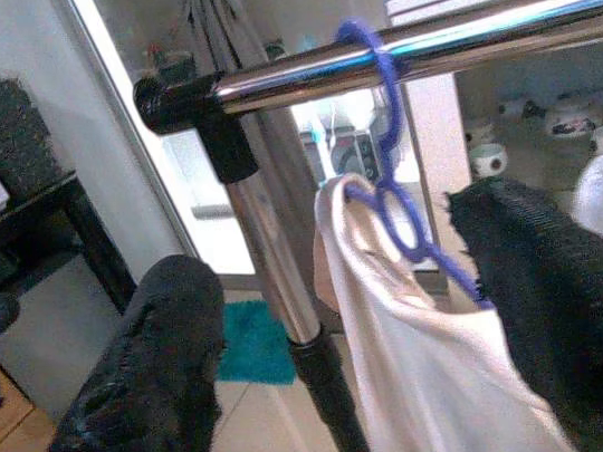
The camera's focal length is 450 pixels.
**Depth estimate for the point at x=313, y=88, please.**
221 millimetres

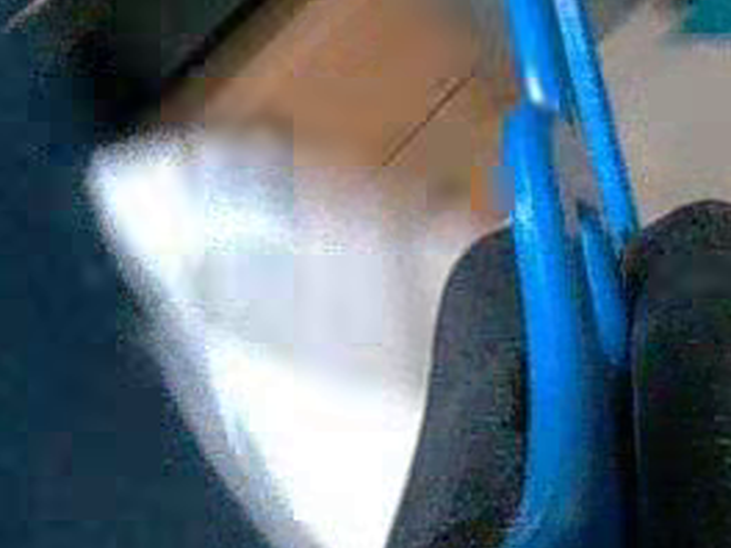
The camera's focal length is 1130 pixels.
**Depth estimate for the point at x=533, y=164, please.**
79 millimetres

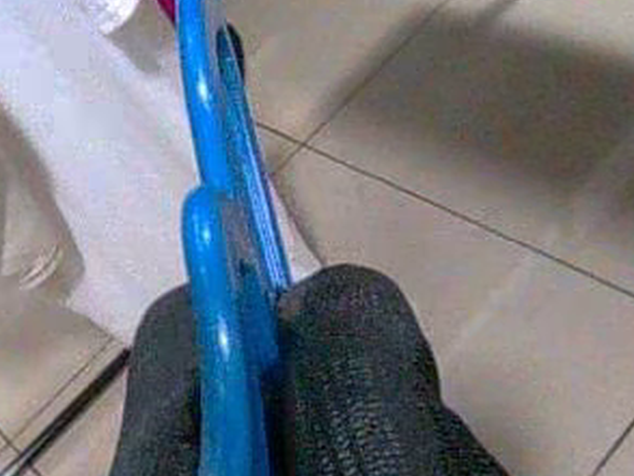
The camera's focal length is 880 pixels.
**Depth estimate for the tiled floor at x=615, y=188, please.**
1018 millimetres

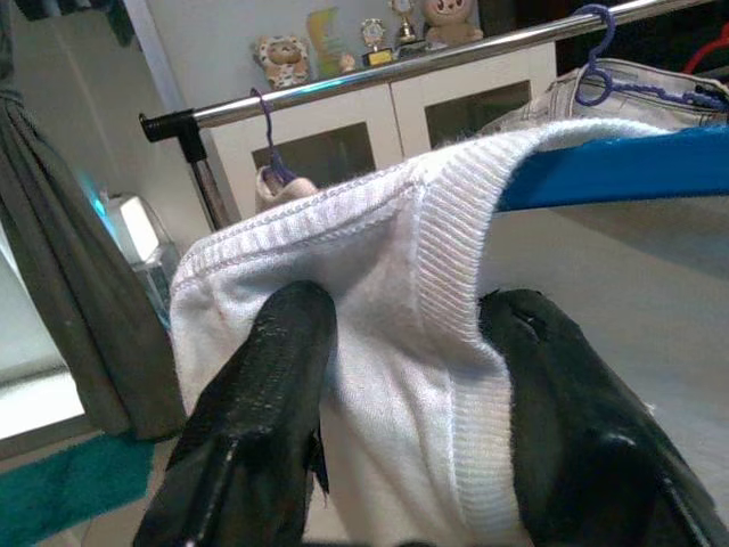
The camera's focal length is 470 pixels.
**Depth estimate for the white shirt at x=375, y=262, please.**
86 millimetres

